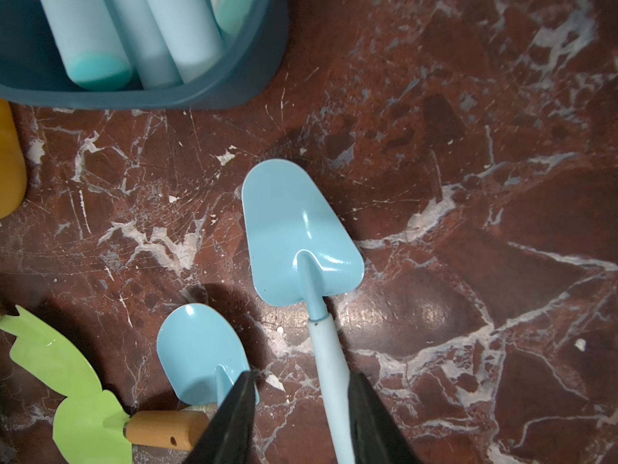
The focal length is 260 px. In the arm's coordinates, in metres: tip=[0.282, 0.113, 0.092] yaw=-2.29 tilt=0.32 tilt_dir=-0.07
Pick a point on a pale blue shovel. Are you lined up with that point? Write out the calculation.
Pale blue shovel: at (201, 353)
Spot straight below the gripper: (326, 287)
Gap right in the picture ≈ -0.097 m
Gap up in the picture ≈ -0.061 m
Picture right, in the arm's axes = (cos(yaw), sin(yaw)) = (cos(-2.29), sin(-2.29)) = (-0.659, -0.752)
Picture up, in the arm's axes = (-sin(yaw), cos(yaw)) = (0.752, -0.659)
Move = gap right * picture right + gap up * picture up = -0.097 * (-0.659, -0.752) + (-0.061) * (0.752, -0.659) = (0.018, 0.113) m
Target = tip + move = (0.282, 0.113) + (0.018, 0.113) = (0.300, 0.226) m
Distance to move = sqrt(0.018^2 + 0.113^2) = 0.114 m
Lined up (within 0.02 m)? 0.114 >= 0.02, so no
